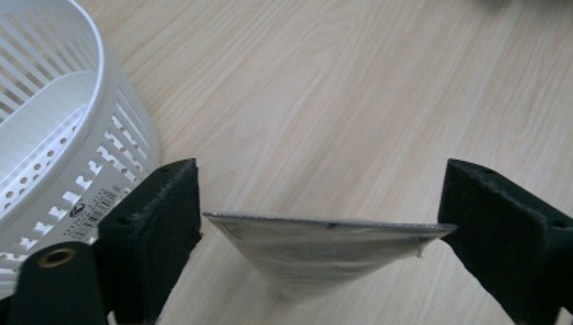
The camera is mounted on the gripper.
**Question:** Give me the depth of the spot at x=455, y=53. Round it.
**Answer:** 28 centimeters

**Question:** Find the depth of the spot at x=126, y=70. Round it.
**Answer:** 27 centimeters

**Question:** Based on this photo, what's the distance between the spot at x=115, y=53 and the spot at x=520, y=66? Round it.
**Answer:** 35 centimeters

